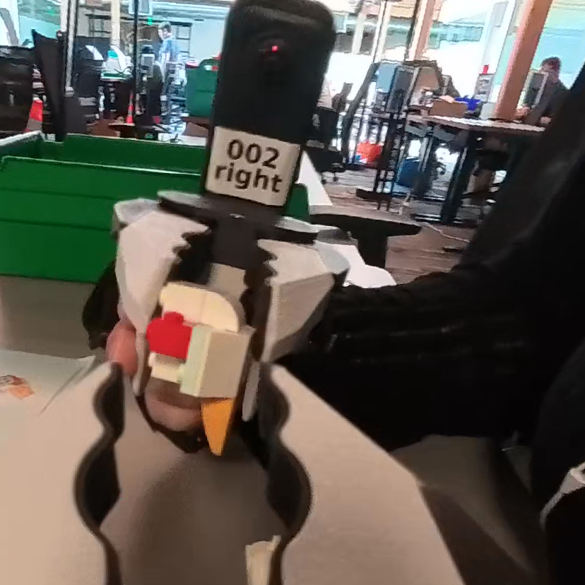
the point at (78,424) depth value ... 10.1 centimetres.
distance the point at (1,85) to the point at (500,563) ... 482.6 centimetres.
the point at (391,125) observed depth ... 531.1 centimetres.
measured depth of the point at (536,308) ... 35.8 centimetres.
